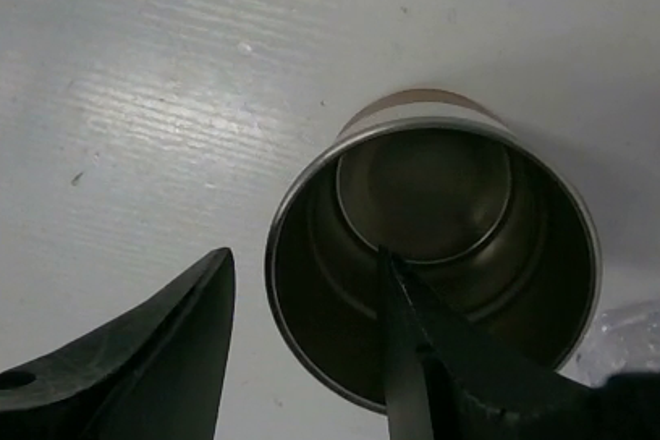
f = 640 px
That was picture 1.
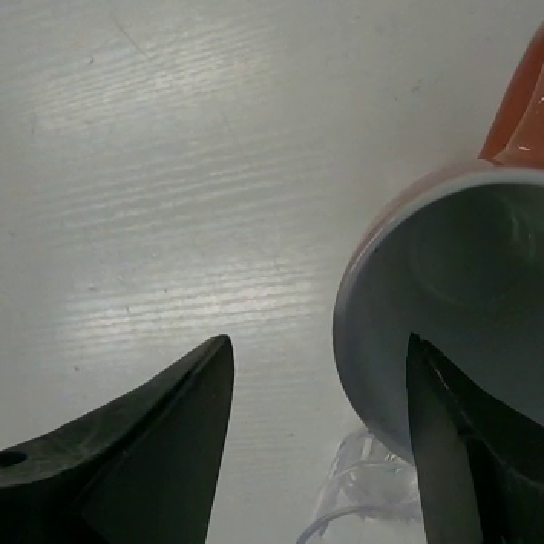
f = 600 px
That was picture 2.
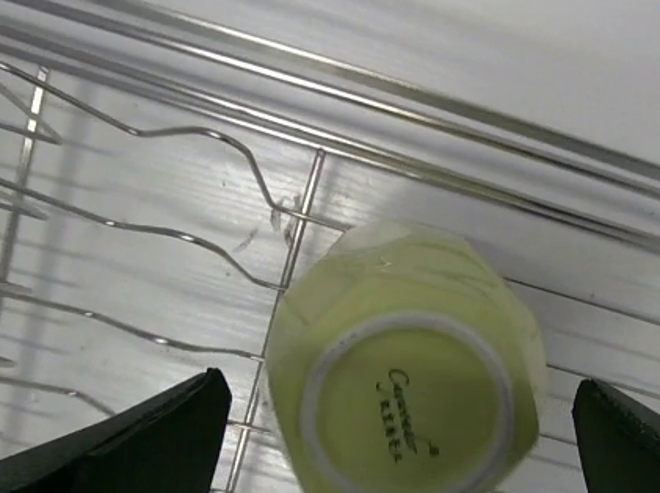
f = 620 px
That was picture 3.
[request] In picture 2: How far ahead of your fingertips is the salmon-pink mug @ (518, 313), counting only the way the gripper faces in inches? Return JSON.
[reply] {"answer_in": 1.9}
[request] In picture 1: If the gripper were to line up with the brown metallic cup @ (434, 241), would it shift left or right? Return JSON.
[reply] {"answer": "right"}
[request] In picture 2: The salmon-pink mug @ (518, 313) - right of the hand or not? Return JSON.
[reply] {"answer": true}
